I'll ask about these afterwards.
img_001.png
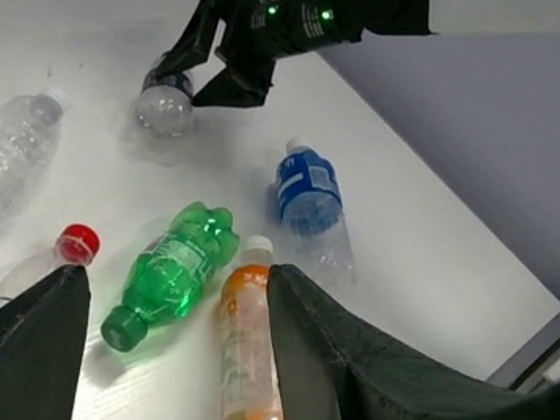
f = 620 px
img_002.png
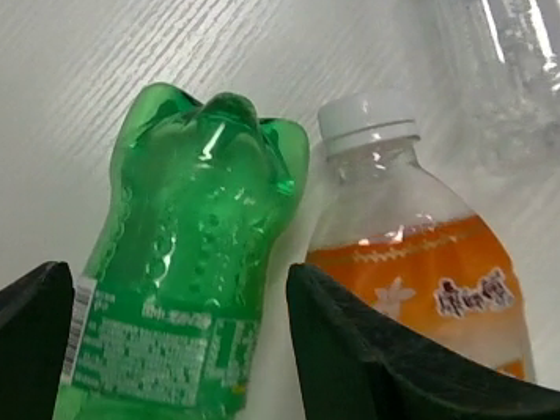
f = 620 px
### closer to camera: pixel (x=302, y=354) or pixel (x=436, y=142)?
Pixel (x=302, y=354).

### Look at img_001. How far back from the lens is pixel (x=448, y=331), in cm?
67.3 cm.

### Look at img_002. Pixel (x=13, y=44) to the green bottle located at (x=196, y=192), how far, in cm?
11.6 cm.

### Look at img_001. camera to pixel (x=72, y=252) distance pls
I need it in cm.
45.7 cm.

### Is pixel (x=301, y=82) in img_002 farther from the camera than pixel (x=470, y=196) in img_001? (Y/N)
N.

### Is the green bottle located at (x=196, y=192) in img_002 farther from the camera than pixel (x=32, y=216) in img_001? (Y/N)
N.

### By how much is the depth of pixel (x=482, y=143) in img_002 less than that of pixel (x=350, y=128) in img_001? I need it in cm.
61.6 cm.

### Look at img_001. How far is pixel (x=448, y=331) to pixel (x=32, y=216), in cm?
43.9 cm.

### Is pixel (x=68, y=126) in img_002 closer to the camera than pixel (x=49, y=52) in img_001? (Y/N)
Y.

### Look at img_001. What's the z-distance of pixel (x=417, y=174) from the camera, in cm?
86.0 cm.

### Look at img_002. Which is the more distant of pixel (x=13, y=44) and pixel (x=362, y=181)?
Pixel (x=13, y=44).

